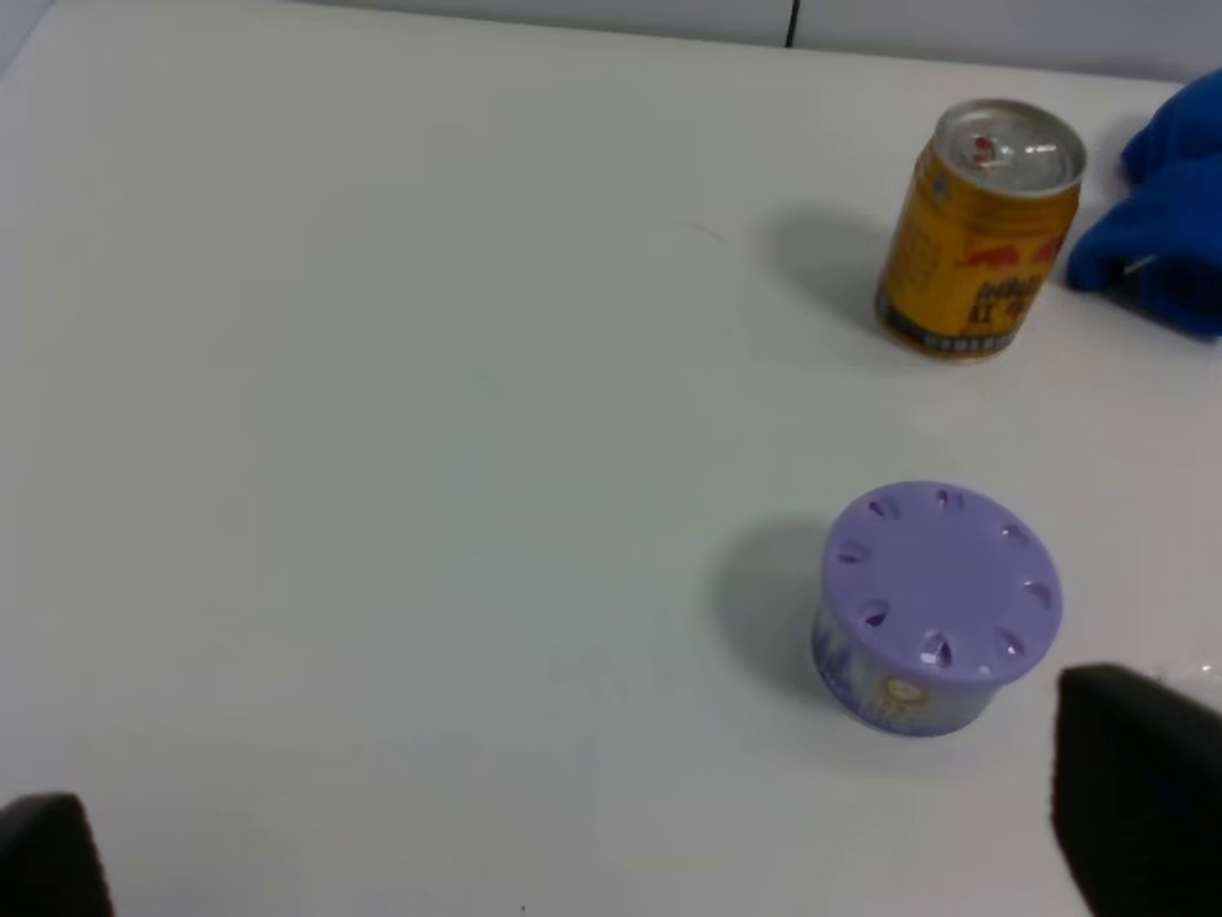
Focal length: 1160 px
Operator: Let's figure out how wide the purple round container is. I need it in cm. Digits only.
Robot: 8.7
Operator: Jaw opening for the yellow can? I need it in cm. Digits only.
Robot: 6.6
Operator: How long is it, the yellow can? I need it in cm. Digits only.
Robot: 10.9
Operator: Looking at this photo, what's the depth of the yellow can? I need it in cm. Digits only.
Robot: 46.9
